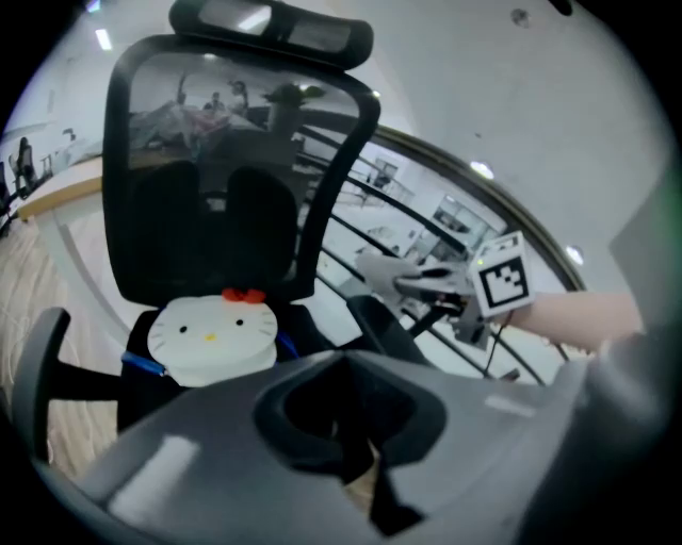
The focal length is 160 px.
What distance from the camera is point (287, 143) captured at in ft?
0.724

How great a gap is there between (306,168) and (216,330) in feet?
1.072

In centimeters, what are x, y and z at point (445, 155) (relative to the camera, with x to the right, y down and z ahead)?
(31.6, -36.2, 37.4)

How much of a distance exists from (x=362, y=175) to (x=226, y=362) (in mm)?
3691

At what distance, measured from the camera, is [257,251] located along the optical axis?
0.957 ft

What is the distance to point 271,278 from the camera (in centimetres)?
33.8

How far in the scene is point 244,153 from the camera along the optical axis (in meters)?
0.198

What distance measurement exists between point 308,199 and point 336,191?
59 millimetres

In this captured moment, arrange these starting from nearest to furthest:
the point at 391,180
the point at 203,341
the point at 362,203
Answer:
1. the point at 203,341
2. the point at 362,203
3. the point at 391,180

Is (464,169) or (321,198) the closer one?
(321,198)

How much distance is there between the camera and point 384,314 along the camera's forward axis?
29.3 centimetres

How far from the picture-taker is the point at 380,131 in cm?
44.0

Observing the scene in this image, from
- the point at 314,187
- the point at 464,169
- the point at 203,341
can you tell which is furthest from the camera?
the point at 464,169

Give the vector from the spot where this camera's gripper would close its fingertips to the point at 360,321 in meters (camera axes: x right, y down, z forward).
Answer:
(0.023, 0.030, 0.156)

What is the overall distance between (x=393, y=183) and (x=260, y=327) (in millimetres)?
4378

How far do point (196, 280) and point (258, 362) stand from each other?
0.206 meters

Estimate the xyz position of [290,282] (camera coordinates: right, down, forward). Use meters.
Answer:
(-0.125, 0.022, 0.370)

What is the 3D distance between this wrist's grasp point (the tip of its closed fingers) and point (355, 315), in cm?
17.0

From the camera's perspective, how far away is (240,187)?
22.1cm

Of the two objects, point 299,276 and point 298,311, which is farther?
point 298,311

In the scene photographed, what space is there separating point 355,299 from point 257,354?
198mm

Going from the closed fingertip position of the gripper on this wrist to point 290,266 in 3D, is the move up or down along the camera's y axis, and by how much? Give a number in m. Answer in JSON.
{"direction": "up", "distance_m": 0.069}

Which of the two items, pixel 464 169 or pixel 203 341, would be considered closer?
pixel 203 341

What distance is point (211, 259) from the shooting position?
0.832 ft

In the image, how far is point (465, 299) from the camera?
0.177 m

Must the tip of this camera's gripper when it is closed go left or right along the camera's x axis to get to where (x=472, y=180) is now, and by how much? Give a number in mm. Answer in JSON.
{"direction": "right", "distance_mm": 379}

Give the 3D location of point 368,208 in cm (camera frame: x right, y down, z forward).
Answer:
(50.7, -131.3, 304.7)
